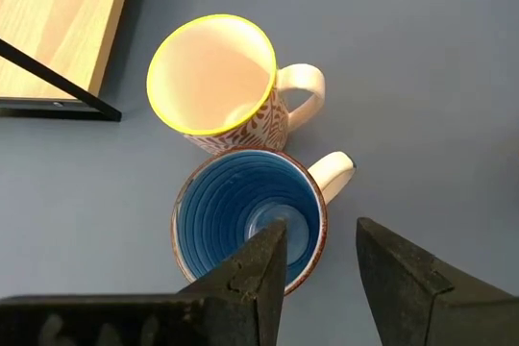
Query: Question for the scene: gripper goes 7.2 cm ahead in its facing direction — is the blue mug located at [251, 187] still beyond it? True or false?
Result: true
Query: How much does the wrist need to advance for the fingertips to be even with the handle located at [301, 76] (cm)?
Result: About 11.1 cm.
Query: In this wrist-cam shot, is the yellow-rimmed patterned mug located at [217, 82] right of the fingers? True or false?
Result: false
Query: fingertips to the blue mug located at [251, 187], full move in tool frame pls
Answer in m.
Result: In the end effector's own frame, reaching the blue mug located at [251, 187] takes a move of 0.041 m left, 0.029 m down and 0.111 m forward.
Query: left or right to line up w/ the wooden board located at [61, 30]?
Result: Left, no doubt.
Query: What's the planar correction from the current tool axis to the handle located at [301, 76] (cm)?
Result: The alignment correction needed for the handle located at [301, 76] in the end effector's frame is 0.6 cm left and 4.7 cm up.
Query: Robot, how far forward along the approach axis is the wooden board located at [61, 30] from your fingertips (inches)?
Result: Looks like 9.5 in.
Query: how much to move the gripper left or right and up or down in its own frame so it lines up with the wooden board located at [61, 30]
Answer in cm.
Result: The gripper should go 24.3 cm left and 8.7 cm up.
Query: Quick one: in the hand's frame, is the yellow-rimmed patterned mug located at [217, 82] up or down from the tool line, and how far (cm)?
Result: Shift 4.2 cm up.
